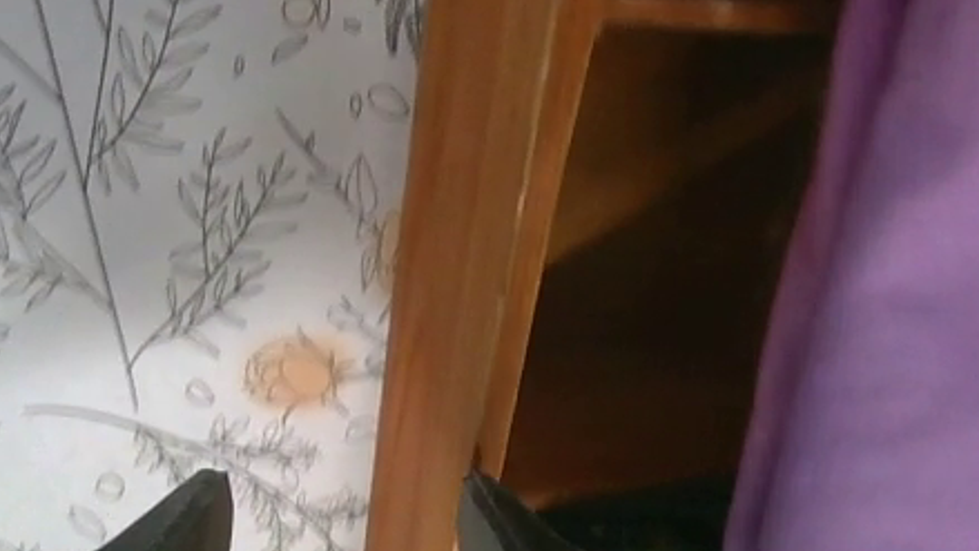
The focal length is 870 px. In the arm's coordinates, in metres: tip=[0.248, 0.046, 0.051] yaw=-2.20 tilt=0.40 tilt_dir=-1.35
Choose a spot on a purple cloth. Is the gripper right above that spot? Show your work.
Purple cloth: at (904, 480)
Going straight down, the gripper lands at: (286, 357)
Offset right in the picture ~ 0.063 m
Offset up in the picture ~ 0.025 m (measured parallel to the ground, though from here the point appears below the landing spot)
Picture right, in the arm's axes = (cos(yaw), sin(yaw)) = (cos(-2.20), sin(-2.20)) = (-0.589, -0.808)
Picture up, in the arm's axes = (-sin(yaw), cos(yaw)) = (0.808, -0.589)
Move = offset right * picture right + offset up * picture up = 0.063 * (-0.589, -0.808) + 0.025 * (0.808, -0.589) = (-0.017, -0.066) m
Goal = tip + move = (0.248, 0.046) + (-0.017, -0.066) = (0.231, -0.020) m
Distance to move = sqrt((-0.017)**2 + (-0.066)**2) = 0.068 m
Lined up (within 0.02 m)? 0.068 >= 0.02, so no
